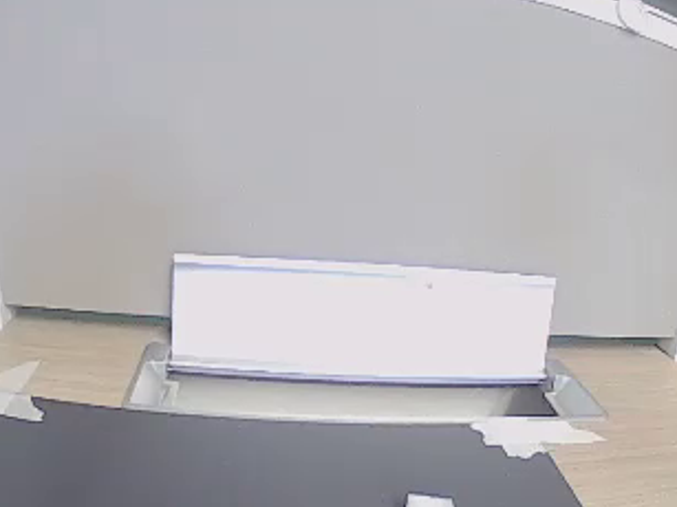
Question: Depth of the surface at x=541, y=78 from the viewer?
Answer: 47 centimeters

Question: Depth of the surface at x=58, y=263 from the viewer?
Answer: 48 centimeters

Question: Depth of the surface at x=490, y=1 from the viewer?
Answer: 45 centimeters

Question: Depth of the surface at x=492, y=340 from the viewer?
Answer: 50 centimeters

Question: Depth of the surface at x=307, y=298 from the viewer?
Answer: 48 centimeters

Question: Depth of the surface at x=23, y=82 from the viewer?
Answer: 43 centimeters

